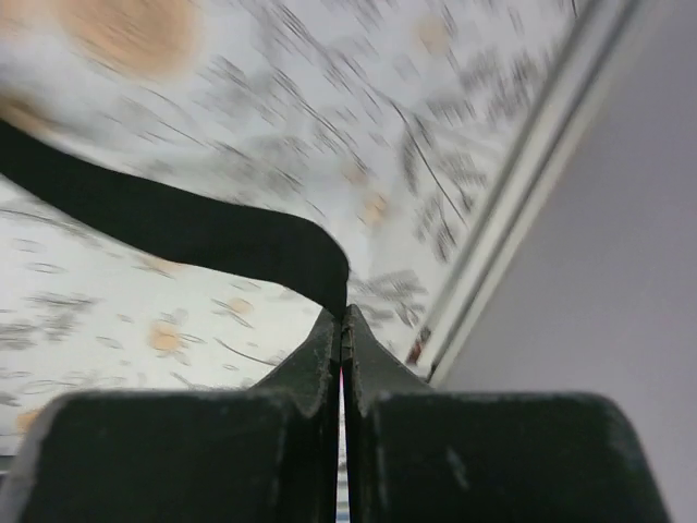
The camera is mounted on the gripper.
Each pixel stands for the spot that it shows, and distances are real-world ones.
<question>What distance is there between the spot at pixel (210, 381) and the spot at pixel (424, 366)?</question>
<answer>0.125 m</answer>
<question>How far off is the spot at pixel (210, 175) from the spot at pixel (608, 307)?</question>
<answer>0.174 m</answer>
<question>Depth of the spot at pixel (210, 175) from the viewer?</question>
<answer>0.159 m</answer>
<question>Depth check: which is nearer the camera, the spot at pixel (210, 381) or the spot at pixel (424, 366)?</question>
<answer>the spot at pixel (210, 381)</answer>
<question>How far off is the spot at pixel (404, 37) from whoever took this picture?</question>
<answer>0.142 m</answer>
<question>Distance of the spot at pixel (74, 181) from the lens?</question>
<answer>0.153 m</answer>
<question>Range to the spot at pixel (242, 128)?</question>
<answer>0.151 m</answer>
